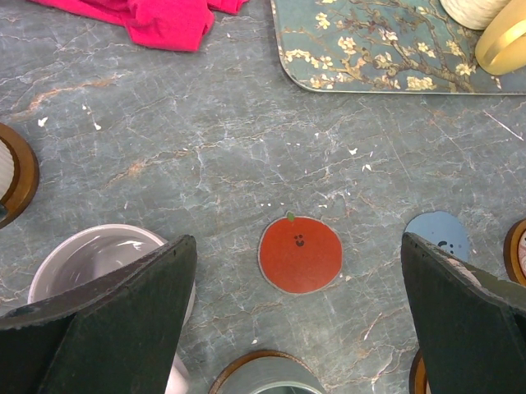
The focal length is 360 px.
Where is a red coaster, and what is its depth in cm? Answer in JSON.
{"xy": [301, 254], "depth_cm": 35.9}
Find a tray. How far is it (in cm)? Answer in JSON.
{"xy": [375, 49], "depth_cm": 45.2}
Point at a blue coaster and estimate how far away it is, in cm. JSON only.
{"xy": [437, 233], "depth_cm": 40.5}
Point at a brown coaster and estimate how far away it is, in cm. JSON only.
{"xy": [23, 176], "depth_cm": 30.6}
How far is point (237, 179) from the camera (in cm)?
36.6
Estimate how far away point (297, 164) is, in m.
0.39
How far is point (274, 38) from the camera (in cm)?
42.6
